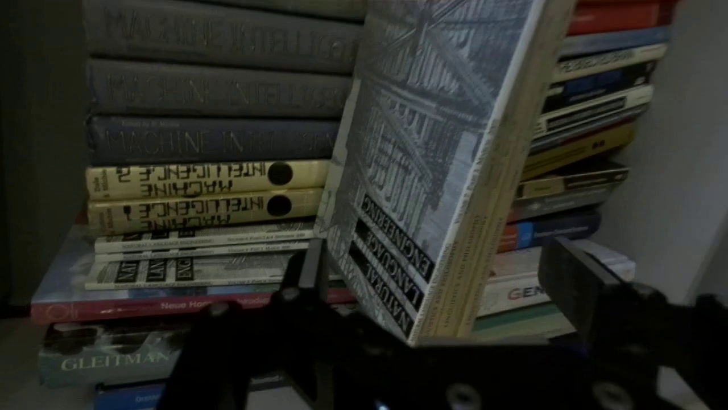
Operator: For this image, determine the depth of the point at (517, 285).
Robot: 0.451m
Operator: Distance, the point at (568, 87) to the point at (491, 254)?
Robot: 0.317m
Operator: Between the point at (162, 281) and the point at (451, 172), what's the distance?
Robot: 0.239m
